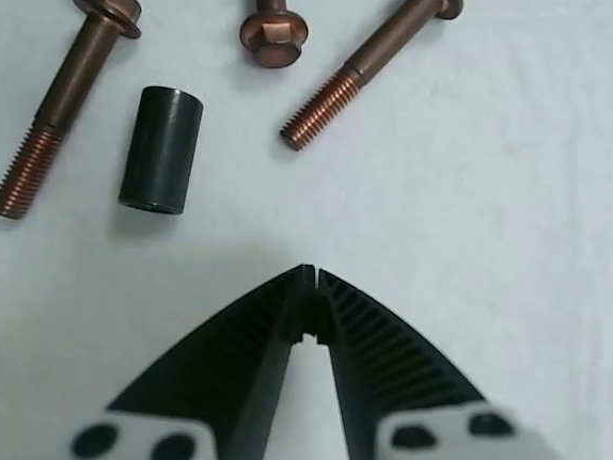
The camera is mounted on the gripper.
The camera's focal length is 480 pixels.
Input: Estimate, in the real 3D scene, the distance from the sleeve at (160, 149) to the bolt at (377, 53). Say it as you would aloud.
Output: Sixty-eight millimetres
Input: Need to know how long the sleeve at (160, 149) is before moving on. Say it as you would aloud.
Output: Thirty-four millimetres
